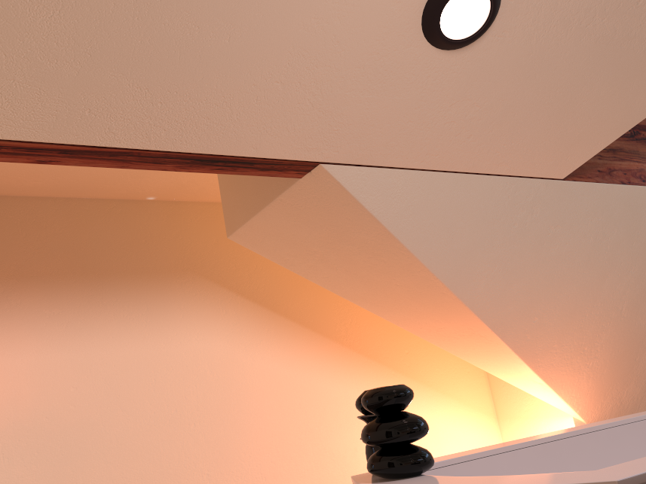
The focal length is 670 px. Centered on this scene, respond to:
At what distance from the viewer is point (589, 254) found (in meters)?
2.83

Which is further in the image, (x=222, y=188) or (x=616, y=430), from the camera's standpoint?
(x=222, y=188)

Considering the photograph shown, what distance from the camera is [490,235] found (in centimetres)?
250

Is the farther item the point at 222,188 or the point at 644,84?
the point at 222,188

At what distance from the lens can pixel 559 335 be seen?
293cm

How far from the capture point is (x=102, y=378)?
9.26 feet

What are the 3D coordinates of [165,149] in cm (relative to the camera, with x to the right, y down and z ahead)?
(-42, -24, 181)

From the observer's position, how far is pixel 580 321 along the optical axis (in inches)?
117

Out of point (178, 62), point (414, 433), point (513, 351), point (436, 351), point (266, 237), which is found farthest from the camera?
point (436, 351)

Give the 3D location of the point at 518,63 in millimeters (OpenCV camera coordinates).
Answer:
(607, -551, 2085)

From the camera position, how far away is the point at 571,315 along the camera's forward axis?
9.59 feet

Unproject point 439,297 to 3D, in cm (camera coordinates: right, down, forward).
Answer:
(45, 22, 258)

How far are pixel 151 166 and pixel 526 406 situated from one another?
255 cm

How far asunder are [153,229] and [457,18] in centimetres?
183

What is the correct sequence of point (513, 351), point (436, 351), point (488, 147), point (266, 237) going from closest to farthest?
point (488, 147), point (266, 237), point (513, 351), point (436, 351)

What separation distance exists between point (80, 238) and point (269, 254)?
89cm

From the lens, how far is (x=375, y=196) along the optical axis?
2.19 m

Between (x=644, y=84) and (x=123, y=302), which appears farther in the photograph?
(x=123, y=302)

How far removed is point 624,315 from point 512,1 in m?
1.83

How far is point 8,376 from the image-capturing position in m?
2.66

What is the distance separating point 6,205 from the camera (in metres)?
2.88

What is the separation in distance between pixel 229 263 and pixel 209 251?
0.37ft

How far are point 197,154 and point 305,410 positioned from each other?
68.3 inches
